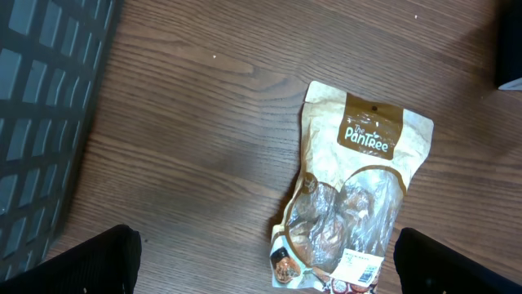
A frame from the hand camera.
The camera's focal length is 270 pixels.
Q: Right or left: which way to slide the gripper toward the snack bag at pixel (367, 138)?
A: right
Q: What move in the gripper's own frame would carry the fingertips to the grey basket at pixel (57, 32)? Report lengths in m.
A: 0.134 left / 0.064 up / 0.118 forward
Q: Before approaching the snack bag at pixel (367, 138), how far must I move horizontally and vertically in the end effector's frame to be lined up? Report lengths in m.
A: 0.116 right / 0.046 down
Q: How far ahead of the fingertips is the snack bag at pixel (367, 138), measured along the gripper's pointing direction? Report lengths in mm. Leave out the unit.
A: 193
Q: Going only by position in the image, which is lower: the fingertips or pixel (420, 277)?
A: pixel (420, 277)
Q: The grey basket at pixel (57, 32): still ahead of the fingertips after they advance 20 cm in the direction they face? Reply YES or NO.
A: NO
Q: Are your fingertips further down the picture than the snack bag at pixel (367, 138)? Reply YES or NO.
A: YES
